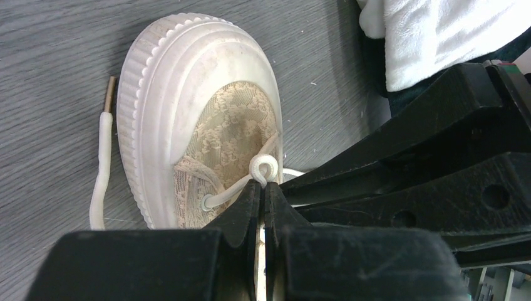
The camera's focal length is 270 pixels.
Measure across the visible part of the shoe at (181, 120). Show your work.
Actual span: about 8.8 cm
Edges: (117, 126), (280, 113)
Span in pixels = sqrt((280 - 117)^2 + (126 - 113)^2) = 164 px
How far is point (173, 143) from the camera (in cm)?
12.0
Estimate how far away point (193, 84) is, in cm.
11.7
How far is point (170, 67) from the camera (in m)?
0.115
